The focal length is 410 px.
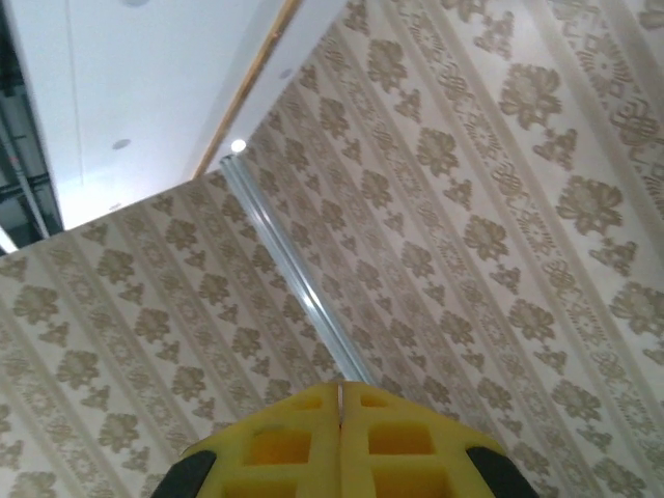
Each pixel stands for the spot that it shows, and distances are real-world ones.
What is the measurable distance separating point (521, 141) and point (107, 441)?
0.81 meters

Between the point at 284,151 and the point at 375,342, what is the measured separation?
44.7 centimetres

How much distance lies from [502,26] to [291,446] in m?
0.47

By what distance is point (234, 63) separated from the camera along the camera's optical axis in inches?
103.43

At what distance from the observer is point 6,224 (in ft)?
12.23

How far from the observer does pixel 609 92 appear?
14.90 inches

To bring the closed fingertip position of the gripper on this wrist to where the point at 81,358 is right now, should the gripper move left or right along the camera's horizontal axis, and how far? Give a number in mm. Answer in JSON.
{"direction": "left", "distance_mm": 457}

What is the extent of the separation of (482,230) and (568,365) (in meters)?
0.22

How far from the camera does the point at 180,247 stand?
0.85m

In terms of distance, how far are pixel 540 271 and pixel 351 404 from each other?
1.681 ft

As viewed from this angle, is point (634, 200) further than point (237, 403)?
No

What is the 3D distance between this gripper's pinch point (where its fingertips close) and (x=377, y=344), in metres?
0.82

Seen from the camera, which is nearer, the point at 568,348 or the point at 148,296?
the point at 568,348

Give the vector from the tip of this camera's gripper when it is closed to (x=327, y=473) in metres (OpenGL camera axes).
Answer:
(-0.002, 0.004, 0.036)

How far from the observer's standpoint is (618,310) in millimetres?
468

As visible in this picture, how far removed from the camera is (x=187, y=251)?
2.808 ft

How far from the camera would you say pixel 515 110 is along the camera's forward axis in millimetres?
449

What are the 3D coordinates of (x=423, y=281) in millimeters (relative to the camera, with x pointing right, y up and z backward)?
(151, -56, -688)

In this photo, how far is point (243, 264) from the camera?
913 mm

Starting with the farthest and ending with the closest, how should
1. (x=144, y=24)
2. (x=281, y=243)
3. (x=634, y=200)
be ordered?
(x=144, y=24), (x=281, y=243), (x=634, y=200)

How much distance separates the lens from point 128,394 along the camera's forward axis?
747 millimetres

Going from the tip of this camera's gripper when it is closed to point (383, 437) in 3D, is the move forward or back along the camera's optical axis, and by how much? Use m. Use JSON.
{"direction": "back", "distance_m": 0.022}

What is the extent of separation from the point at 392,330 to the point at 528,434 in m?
0.29

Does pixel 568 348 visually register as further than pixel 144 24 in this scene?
No

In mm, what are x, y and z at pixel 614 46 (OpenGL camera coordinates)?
(252, 182, -360)

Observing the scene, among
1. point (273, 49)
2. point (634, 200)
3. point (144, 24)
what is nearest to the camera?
point (634, 200)

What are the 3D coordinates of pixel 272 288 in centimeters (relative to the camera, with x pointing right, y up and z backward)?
(-14.4, -9.3, -93.5)
